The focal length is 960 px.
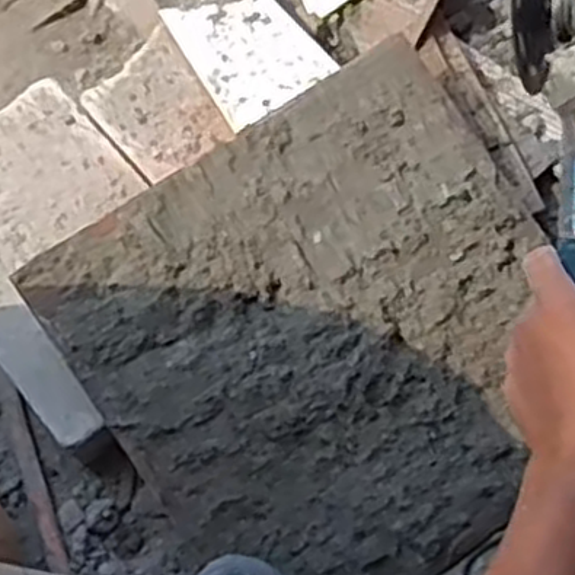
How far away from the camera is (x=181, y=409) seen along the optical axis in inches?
30.67

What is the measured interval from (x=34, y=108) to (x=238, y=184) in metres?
0.23

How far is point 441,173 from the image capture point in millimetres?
836

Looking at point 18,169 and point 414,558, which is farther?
point 18,169

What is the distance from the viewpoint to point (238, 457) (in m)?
0.78

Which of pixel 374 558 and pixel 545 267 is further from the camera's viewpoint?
pixel 374 558

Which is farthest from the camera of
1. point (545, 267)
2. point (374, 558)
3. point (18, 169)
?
point (18, 169)

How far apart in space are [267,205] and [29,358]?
239 mm

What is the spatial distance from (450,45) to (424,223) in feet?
0.69

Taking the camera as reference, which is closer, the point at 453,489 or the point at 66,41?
the point at 453,489

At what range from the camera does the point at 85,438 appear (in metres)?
0.79

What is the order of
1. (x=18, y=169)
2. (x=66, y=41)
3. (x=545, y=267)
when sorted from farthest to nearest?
(x=66, y=41)
(x=18, y=169)
(x=545, y=267)

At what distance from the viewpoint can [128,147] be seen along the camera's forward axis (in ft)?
2.91

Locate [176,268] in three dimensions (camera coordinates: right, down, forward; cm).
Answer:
(-9.0, -1.5, 79.5)

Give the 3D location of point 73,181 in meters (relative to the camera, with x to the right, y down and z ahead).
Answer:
(-0.192, -0.095, 0.877)

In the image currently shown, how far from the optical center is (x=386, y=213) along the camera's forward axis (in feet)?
2.71

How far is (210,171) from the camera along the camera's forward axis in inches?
32.27

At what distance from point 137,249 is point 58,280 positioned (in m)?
0.07

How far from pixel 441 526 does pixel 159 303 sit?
0.29 m

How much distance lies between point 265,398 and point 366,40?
37.4 centimetres

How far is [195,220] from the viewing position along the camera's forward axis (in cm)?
80.7

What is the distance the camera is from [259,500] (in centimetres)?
77.1

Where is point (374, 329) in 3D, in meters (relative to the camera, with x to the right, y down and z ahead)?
(0.073, 0.036, 0.802)
